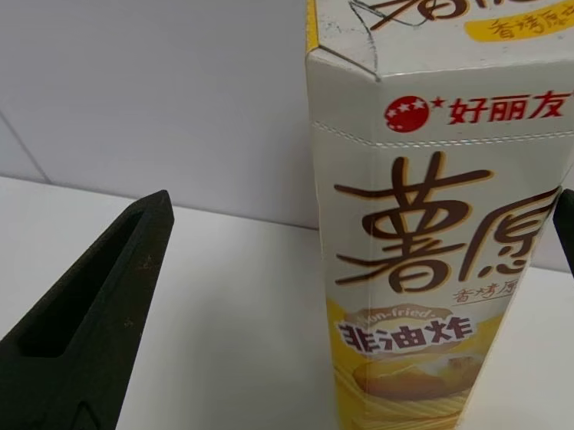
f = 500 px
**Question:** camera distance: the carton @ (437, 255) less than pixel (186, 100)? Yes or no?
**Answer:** yes

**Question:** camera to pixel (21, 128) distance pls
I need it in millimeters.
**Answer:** 339 millimeters

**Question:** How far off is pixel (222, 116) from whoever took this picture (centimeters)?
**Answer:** 27.6 centimeters

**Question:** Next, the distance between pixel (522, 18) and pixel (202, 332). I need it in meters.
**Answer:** 0.259 meters

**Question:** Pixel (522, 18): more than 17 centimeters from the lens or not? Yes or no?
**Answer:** no

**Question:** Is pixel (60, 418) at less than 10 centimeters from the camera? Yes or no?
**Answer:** yes

